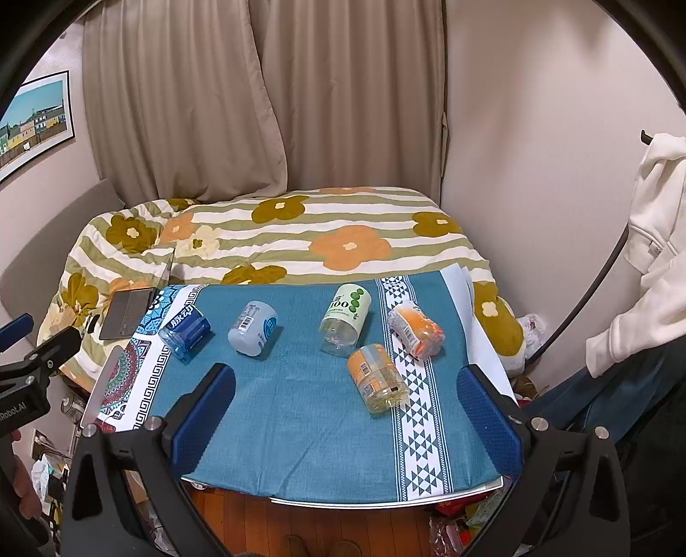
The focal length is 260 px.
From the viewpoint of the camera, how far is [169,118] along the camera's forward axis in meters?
1.01

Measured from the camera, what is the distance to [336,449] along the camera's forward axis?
0.981ft

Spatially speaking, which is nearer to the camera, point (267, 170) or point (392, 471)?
point (392, 471)

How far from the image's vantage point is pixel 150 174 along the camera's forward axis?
1.21 m

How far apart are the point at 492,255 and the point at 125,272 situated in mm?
1635

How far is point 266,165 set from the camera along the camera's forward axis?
1290mm

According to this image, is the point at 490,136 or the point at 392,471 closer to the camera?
the point at 392,471

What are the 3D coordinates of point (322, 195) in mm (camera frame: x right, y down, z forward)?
(-110, -496, 1279)

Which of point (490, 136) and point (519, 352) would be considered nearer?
point (519, 352)

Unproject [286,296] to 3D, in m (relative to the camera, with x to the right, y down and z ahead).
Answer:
(-0.115, 0.009, 0.518)

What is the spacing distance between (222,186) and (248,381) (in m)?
1.41

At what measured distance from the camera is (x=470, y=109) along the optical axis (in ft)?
3.03

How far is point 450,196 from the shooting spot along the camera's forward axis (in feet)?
4.35

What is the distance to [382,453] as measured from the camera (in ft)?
0.96

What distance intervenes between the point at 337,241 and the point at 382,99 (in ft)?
2.96

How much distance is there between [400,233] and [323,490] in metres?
0.93

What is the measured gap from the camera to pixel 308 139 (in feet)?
4.25
